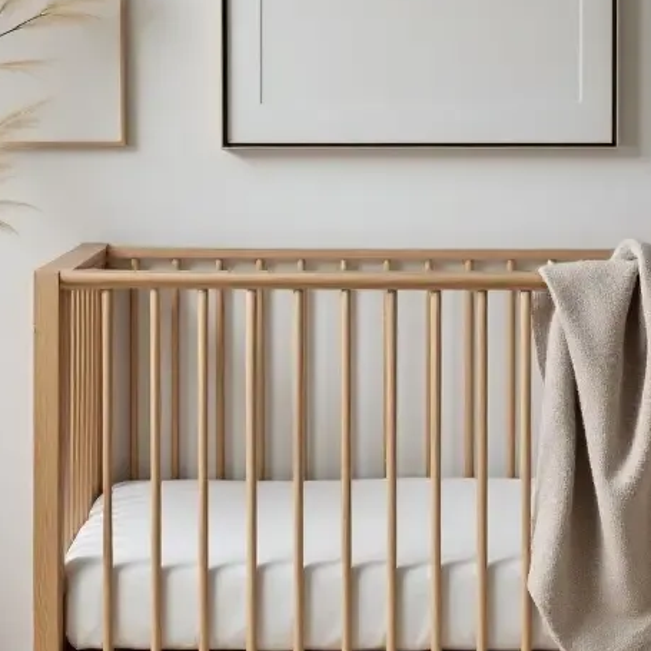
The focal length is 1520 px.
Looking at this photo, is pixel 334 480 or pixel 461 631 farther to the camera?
pixel 334 480

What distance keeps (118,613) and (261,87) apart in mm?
925

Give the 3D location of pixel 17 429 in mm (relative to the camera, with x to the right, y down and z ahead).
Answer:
(-522, 177, 2586)

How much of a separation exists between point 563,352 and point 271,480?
0.75 m

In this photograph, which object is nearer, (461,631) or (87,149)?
(461,631)

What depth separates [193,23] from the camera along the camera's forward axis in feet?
8.29

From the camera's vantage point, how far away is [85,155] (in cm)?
254

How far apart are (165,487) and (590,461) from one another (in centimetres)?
75

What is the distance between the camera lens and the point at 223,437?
8.39ft

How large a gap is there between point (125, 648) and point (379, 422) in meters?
0.70

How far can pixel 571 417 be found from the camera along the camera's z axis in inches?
77.9

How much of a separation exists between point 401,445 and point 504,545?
0.54m

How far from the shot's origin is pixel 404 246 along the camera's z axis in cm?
259

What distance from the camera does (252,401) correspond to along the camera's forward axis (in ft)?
6.46

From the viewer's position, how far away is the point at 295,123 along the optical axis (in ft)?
8.32

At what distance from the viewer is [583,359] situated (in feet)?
6.39

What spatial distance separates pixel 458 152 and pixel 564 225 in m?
0.22

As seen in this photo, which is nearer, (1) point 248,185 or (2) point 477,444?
(2) point 477,444

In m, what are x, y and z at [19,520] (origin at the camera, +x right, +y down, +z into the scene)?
(-0.52, 0.33, 2.60)

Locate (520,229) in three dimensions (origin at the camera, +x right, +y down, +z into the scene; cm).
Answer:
(33, -16, 259)

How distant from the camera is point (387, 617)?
206cm
